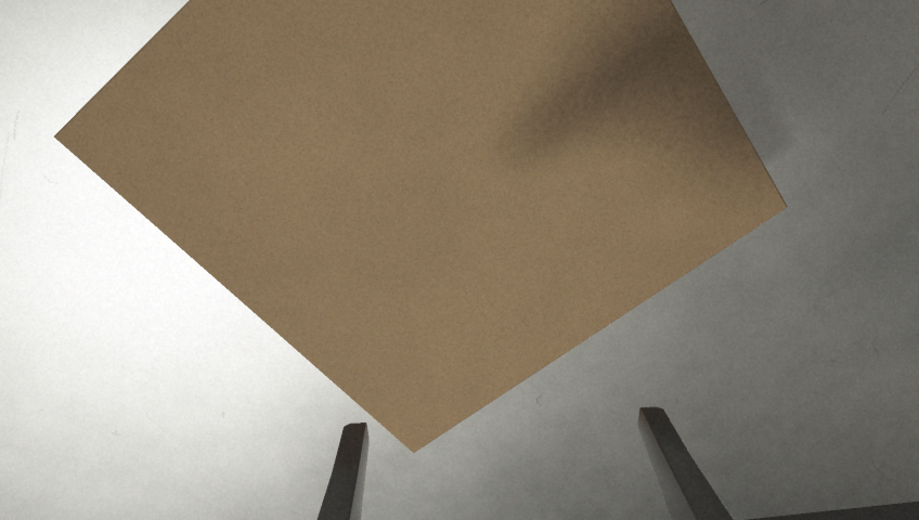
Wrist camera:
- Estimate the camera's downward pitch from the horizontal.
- 64 degrees
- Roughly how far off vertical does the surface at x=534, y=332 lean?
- 90 degrees
